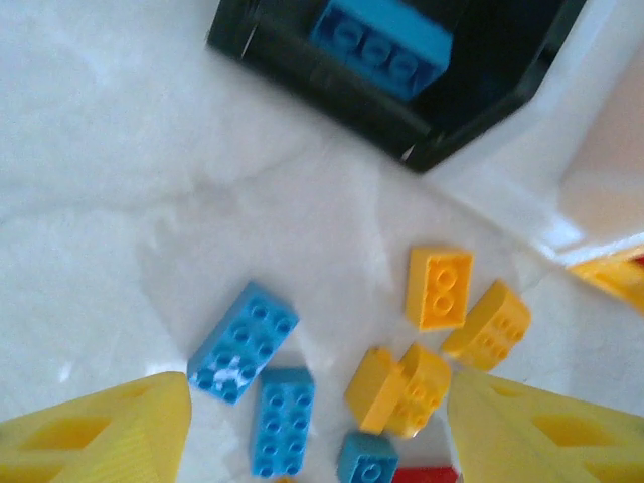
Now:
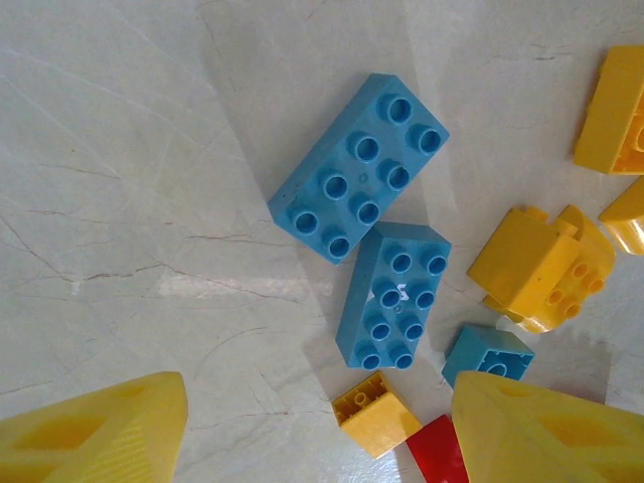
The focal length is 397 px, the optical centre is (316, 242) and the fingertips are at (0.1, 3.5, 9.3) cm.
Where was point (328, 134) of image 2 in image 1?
[223, 320]
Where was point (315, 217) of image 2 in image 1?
[211, 381]
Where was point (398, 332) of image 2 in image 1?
[285, 448]
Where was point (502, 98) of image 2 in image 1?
[344, 283]
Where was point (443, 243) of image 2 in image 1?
[309, 383]
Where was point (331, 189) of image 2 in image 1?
[221, 362]
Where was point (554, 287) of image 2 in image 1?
[395, 408]
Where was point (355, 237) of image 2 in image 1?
[242, 388]
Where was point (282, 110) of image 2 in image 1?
[192, 307]
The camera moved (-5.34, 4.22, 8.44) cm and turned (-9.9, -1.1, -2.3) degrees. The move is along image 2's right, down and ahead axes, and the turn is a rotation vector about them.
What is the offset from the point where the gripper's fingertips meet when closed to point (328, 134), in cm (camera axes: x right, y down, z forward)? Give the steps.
Same point in image 1: (223, 320)
Lens distortion: small
Without the rotation = (223, 320) rotated by (9.9, 1.1, 2.3) degrees = (231, 247)
Parallax in y = 247 - 134 = 113 px
Pixels from centre = 247 - 242 = 5 px
Depth = (focal length * move down - pixels from centre * move ahead) / parallax = (397 * 4.22 - 5 * 8.44) / 113 = (1675.34 - 42.2) / 113 = 1633.14 / 113 = 14.5 cm
Right of the camera = (x - centre x) * depth / focal length = (328 - 316) * 14.5 / 397 = 0.4 cm
Down from the camera = (y - centre y) * depth / focal length = (134 - 242) * 14.5 / 397 = -3.9 cm
Offset = (right, down, depth) - fingertips = (0.4, -3.9, 14.5) - (0.1, 3.5, 9.3) = (0.3, -7.4, 5.2) cm
Between the fingers? no
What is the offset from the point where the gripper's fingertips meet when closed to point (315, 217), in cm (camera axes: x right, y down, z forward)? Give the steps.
Same point in image 1: (211, 381)
Lens distortion: small
Without the rotation = (211, 381) rotated by (9.9, 1.1, 2.3) degrees = (220, 303)
Parallax in x = 220 - 315 = -95 px
Pixels from centre = 220 - 316 = -96 px
Depth = (focal length * move right - pixels from centre * move ahead) / parallax = (397 * (-5.34) - (-96) * 8.44) / (-95) = (-2119.98 - (-810.24)) / (-95) = -1309.74 / (-95) = 13.8 cm
Right of the camera = (x - centre x) * depth / focal length = (315 - 316) * 13.8 / 397 = 0.0 cm
Down from the camera = (y - centre y) * depth / focal length = (217 - 242) * 13.8 / 397 = -0.9 cm
Offset = (right, down, depth) - fingertips = (0.0, -0.9, 13.8) - (0.1, 3.5, 9.3) = (-0.1, -4.4, 4.5) cm
Between the fingers? no
